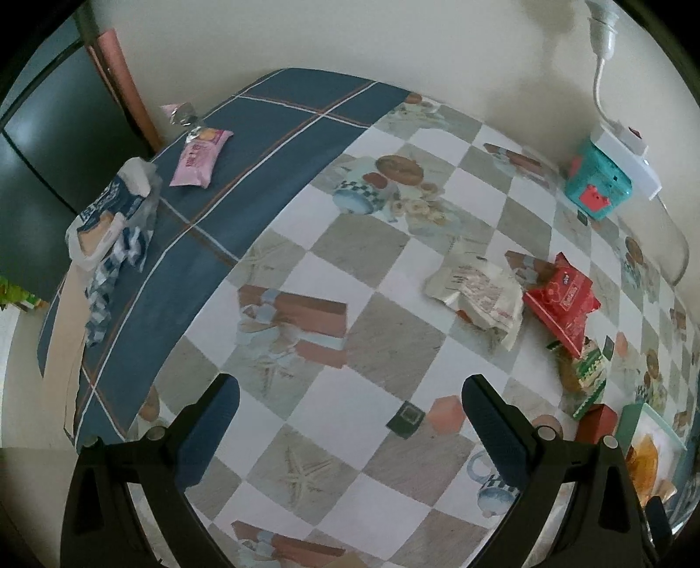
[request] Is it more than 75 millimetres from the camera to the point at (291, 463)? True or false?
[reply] true
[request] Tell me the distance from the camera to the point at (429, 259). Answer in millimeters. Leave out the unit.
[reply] 218
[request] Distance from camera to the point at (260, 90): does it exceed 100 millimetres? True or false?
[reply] true
